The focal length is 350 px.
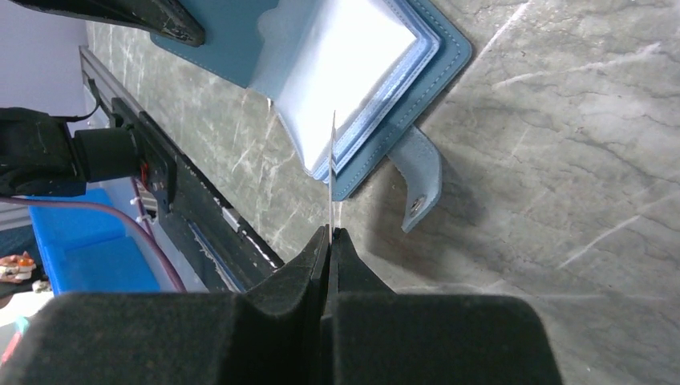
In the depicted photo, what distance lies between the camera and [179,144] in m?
0.366

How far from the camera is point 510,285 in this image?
14.2 cm

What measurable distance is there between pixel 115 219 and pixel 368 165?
59.0cm

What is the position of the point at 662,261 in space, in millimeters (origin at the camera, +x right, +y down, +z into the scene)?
(98, 22, 106)

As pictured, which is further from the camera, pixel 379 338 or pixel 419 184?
pixel 419 184

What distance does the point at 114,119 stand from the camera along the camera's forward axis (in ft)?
1.487

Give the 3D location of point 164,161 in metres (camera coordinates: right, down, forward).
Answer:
(-0.198, -0.032, 0.377)

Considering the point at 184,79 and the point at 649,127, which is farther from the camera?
the point at 184,79

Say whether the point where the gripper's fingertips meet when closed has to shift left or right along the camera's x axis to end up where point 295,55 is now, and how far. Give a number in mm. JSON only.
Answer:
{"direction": "left", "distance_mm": 22}

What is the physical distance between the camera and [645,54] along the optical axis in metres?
0.100

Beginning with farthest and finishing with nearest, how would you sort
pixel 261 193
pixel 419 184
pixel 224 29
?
pixel 261 193 > pixel 224 29 > pixel 419 184

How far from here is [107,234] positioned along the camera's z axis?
569 millimetres

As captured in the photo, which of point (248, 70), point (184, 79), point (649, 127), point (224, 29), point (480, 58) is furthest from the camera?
point (184, 79)

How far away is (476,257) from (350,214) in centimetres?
7.6

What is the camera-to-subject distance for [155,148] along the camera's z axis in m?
0.391

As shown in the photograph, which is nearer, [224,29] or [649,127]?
[649,127]

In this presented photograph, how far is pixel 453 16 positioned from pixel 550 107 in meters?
0.052

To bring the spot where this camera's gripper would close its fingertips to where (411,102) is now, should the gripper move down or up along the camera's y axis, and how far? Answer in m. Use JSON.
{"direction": "up", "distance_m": 0.057}

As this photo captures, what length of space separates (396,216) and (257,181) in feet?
0.430

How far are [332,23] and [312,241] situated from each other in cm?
11.0

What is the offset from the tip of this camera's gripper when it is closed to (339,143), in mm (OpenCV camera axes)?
(2, -42, 23)

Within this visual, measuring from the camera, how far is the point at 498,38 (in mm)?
126

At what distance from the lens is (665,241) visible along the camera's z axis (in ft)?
0.344

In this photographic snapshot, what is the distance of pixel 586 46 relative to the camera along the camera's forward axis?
109 millimetres

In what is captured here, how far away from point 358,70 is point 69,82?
670 mm

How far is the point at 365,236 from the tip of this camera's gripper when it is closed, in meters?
0.050

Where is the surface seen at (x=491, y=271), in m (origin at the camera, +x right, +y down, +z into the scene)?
(0.061, 0.034, 0.147)
